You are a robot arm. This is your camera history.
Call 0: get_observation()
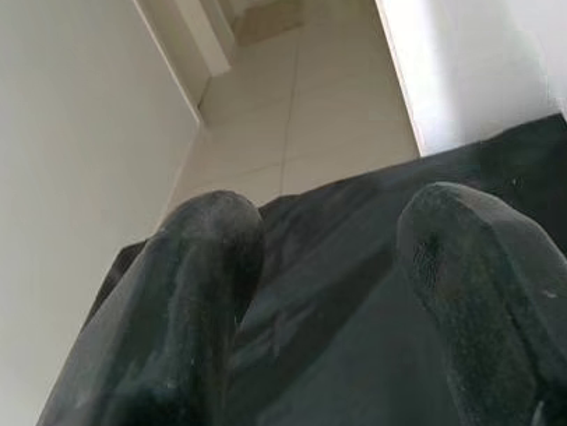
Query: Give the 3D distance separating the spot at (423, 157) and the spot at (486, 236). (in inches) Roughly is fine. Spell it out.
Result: sixteen inches
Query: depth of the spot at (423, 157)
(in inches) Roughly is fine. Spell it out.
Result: nineteen inches
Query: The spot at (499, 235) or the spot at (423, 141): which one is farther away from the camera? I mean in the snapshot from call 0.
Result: the spot at (423, 141)
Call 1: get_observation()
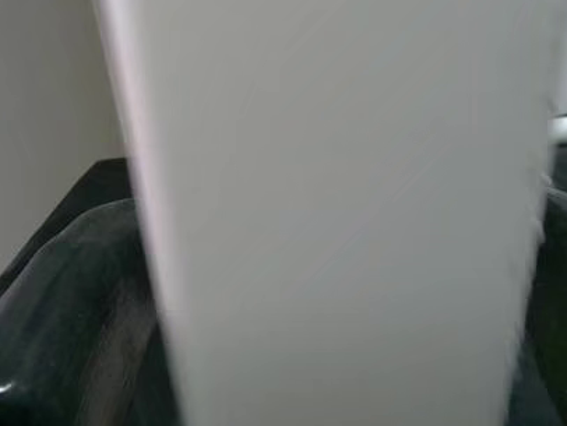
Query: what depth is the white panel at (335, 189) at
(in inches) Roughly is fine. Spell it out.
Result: two inches
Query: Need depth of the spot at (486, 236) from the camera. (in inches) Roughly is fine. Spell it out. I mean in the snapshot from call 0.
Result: three inches
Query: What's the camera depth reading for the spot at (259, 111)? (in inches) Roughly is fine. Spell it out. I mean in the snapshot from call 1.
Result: two inches
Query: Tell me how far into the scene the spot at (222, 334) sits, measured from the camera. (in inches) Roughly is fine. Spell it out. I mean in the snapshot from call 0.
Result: three inches
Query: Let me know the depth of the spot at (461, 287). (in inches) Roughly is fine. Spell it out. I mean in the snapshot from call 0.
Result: three inches
